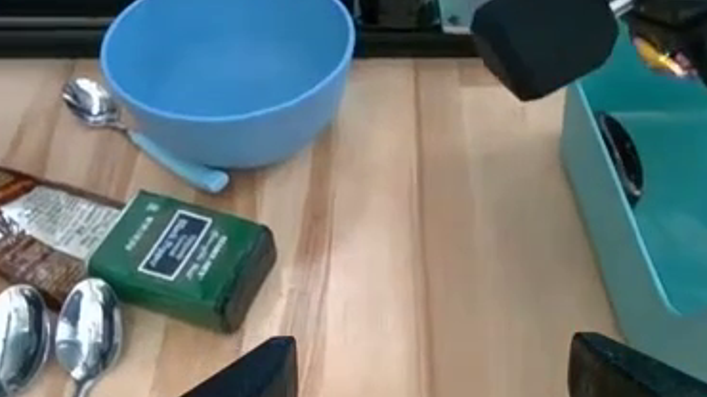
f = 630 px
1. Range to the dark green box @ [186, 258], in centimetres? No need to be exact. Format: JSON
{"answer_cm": 33}
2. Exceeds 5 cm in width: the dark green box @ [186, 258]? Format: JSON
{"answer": true}
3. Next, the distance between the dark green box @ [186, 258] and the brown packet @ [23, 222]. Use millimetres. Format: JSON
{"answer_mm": 109}
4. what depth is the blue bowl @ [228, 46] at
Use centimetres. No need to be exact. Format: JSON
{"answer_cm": 43}
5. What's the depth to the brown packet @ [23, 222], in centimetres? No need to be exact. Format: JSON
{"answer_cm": 36}
